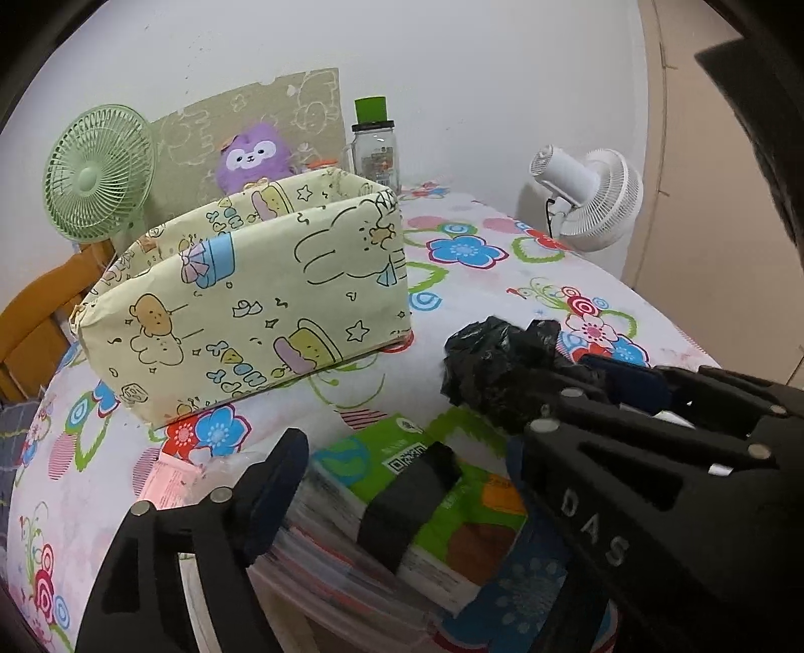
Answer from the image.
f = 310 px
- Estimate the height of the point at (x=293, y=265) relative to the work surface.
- 0.075 metres
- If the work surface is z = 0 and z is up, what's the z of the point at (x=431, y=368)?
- 0.000 metres
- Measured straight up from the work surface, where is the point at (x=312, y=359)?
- 0.016 metres
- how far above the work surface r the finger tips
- 0.018 metres
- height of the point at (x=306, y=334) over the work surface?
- 0.034 metres
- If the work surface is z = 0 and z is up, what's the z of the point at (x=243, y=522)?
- 0.062 metres
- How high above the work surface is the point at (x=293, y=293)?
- 0.060 metres
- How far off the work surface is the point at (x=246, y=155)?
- 0.128 metres
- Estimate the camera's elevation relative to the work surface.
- 0.131 metres
